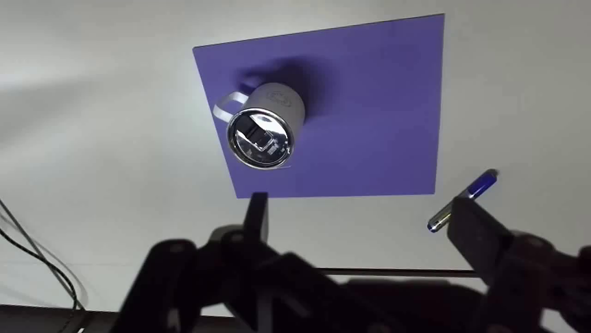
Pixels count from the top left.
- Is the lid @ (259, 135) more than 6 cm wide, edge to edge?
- yep
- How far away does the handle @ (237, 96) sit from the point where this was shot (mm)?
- roughly 471 mm
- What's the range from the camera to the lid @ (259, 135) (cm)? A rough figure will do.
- roughly 42 cm
